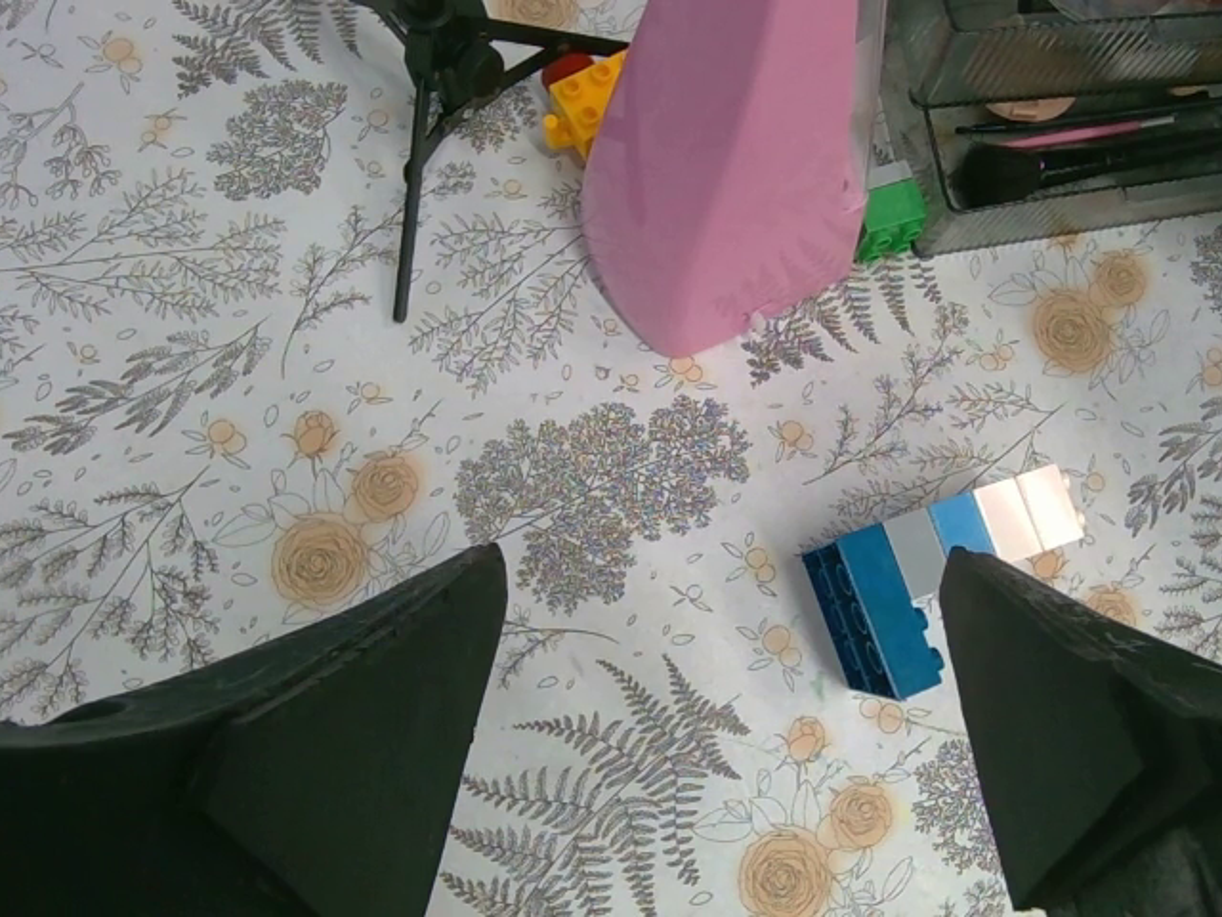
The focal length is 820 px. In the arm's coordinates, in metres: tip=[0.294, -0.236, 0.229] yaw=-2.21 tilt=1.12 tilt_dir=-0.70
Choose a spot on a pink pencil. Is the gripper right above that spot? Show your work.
Pink pencil: pixel (1077, 134)
Spot straight below the gripper: (662, 628)
Gap right in the picture ≈ 0.208 m
Gap up in the picture ≈ 0.250 m
Picture right, in the arm's axes = (cos(yaw), sin(yaw)) = (cos(-2.21), sin(-2.21)) = (-0.597, -0.803)
Picture up, in the arm's axes = (-sin(yaw), cos(yaw)) = (0.803, -0.597)
Move = gap right × picture right + gap up × picture up = 0.208 × (-0.597, -0.803) + 0.250 × (0.803, -0.597) = (0.077, -0.316) m
Target = tip + move = (0.294, -0.236) + (0.077, -0.316) = (0.371, -0.552) m
Length of the move = √(0.077² + (-0.316)²) = 0.325 m
Lined up (within 0.02 m)? 0.325 ≥ 0.02, so no
